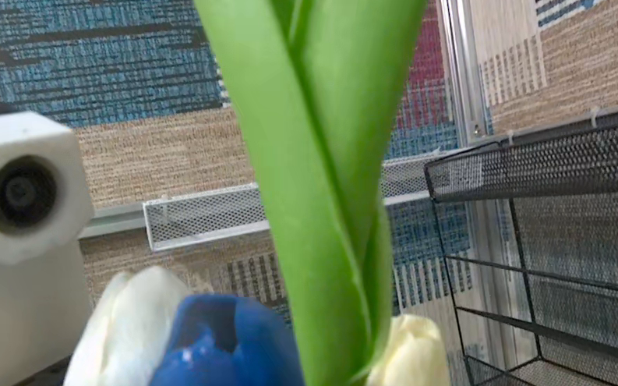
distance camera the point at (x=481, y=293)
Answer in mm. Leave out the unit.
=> 825
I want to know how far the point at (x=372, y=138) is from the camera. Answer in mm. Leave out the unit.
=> 73
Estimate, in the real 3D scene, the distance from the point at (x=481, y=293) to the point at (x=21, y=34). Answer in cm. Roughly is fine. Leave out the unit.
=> 71
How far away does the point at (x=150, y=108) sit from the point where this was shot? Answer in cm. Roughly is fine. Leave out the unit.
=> 70
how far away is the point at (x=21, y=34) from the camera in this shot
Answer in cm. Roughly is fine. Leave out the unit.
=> 66
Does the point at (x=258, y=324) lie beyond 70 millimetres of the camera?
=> yes
